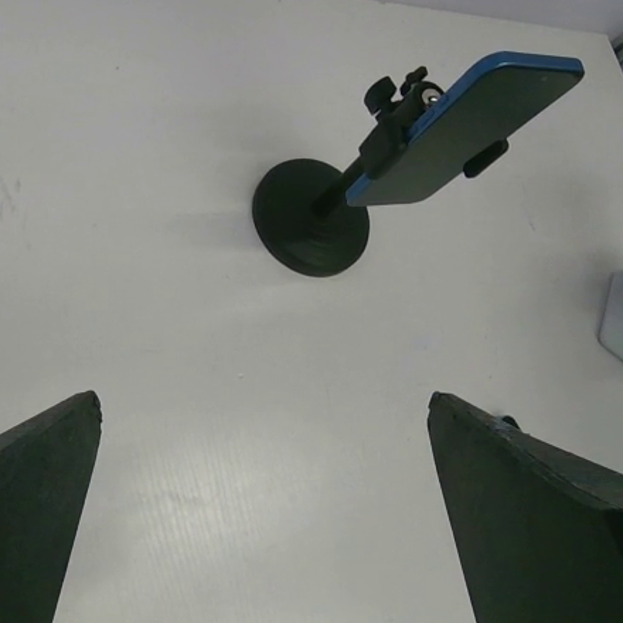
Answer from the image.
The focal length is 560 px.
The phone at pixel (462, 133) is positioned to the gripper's right.
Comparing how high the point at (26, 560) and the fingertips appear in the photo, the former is lower.
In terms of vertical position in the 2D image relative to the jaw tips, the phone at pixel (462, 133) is further up.
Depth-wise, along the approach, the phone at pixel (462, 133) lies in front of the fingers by 8in.
